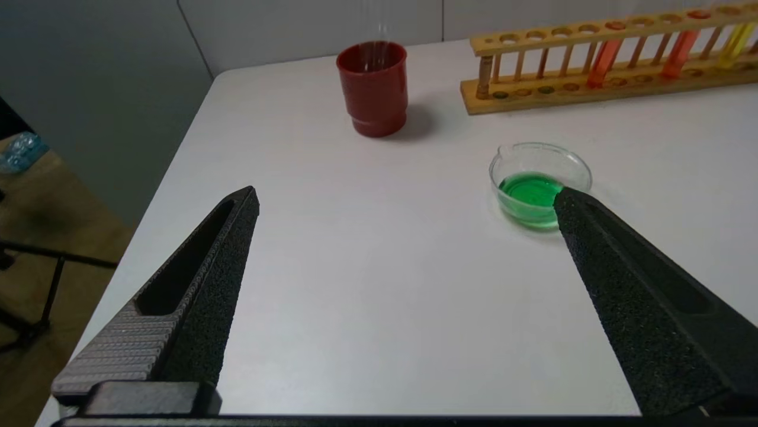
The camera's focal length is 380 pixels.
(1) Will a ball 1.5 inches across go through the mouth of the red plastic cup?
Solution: yes
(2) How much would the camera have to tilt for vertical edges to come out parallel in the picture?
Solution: 48°
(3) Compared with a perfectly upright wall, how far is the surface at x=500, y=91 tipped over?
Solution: 86°
